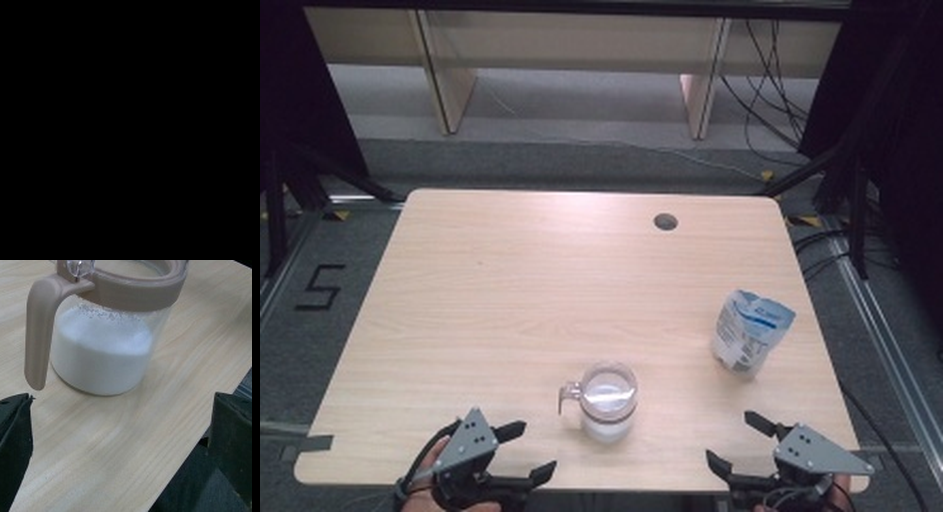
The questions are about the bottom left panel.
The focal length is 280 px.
the handle seen at (41, 334) camera depth ... 5.5 inches
depth reading for the spot at pixel (139, 268) ... 5.6 inches
farther of the spot at pixel (123, 294) and the spot at pixel (160, 441) ... the spot at pixel (160, 441)
more distant of the spot at pixel (121, 345) / the spot at pixel (191, 411) ... the spot at pixel (191, 411)
direct distance the spot at pixel (123, 294)–the spot at pixel (121, 345) ... 1.5 inches
